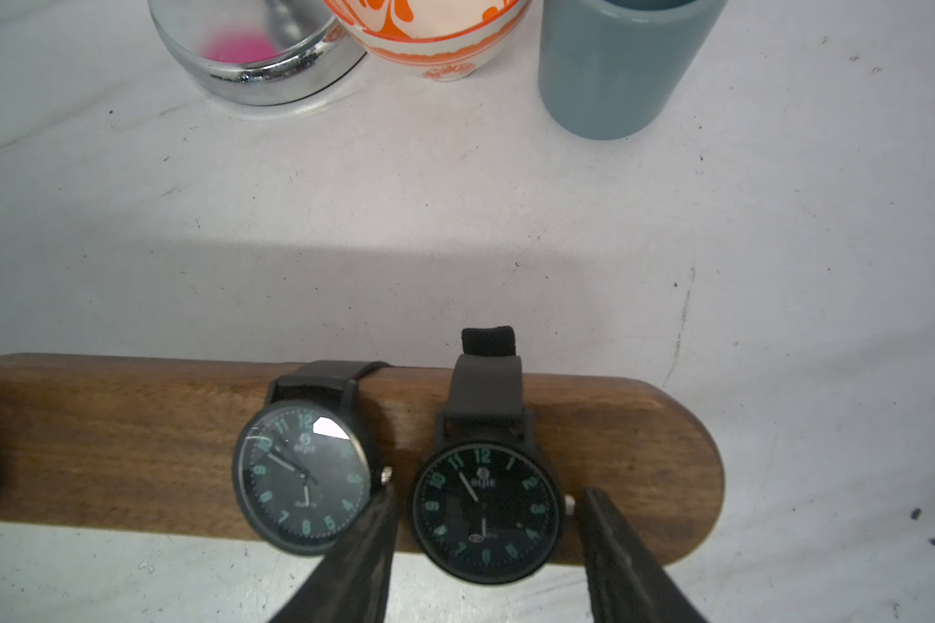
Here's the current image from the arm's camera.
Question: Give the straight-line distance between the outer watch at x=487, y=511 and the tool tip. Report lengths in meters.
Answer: 0.006m

